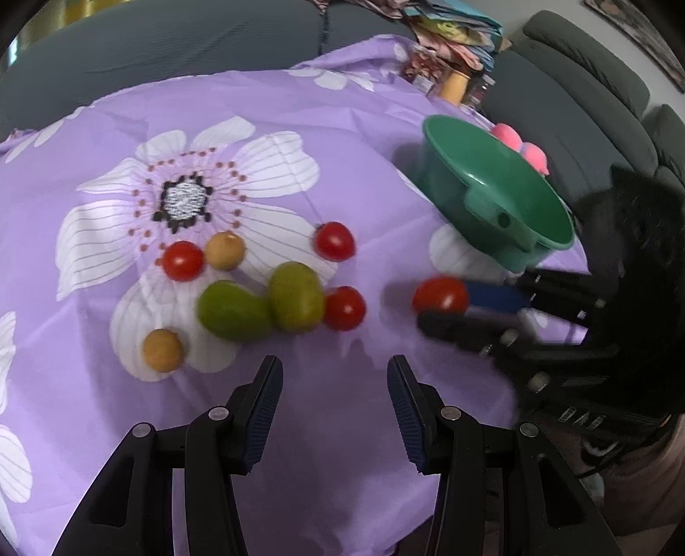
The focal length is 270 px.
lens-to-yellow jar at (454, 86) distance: 23.6 inches
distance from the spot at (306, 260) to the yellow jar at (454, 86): 29.9 inches
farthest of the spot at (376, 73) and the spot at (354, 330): The spot at (376, 73)
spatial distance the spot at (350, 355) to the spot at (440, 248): 4.3 inches
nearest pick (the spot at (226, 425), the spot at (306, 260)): The spot at (226, 425)
